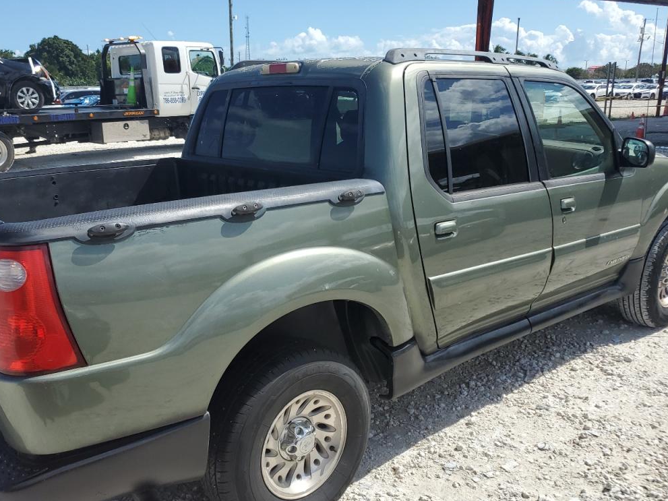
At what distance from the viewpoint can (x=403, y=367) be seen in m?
2.89

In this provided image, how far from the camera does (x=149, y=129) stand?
1565 centimetres

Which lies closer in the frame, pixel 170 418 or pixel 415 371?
pixel 170 418

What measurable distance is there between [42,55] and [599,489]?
7666 cm

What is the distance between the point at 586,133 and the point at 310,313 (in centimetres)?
221

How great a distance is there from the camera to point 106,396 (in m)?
1.97

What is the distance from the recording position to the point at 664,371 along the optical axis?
4119 millimetres

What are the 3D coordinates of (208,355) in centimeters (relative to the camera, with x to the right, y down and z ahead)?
(-43, 36, 216)

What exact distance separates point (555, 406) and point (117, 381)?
2647mm

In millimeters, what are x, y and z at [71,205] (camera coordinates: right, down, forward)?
(-1451, -246, 3465)

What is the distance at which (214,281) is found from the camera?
2140 mm

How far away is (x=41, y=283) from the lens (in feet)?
6.06

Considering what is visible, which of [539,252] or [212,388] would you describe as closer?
[212,388]

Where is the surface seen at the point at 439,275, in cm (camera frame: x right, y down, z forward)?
(49, 12, 296)

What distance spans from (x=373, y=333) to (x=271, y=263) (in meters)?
0.78

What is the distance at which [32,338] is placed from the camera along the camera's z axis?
1.86m

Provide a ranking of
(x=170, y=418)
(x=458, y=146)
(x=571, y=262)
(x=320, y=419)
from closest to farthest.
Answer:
(x=170, y=418) < (x=320, y=419) < (x=458, y=146) < (x=571, y=262)

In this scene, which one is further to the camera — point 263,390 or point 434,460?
point 434,460

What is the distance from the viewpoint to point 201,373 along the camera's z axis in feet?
7.09

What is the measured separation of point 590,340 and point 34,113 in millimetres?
12546

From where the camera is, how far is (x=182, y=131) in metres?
16.4

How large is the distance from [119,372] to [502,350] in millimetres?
3061

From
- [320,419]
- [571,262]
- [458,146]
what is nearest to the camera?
[320,419]
